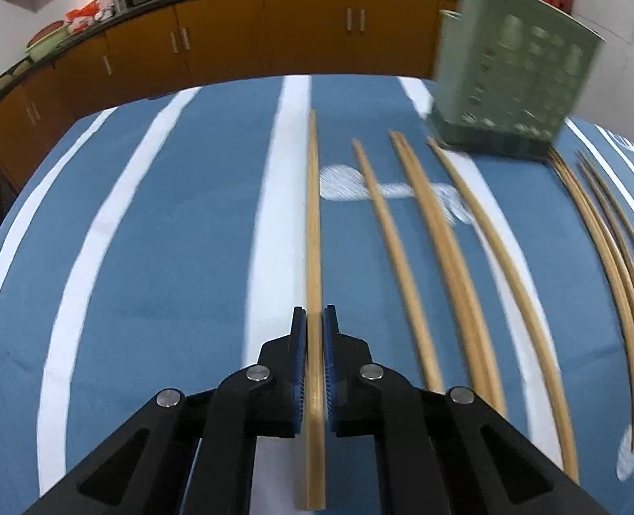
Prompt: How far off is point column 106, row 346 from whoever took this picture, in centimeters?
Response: It's about 12.0 cm away.

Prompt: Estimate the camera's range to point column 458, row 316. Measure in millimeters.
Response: It's about 127 mm away.

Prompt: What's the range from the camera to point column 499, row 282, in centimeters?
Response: It's about 13.9 cm away.

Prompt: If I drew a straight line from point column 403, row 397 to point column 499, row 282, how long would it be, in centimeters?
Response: Approximately 11.0 cm.

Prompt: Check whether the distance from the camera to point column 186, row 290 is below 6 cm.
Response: No

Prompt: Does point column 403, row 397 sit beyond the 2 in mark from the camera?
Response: Yes

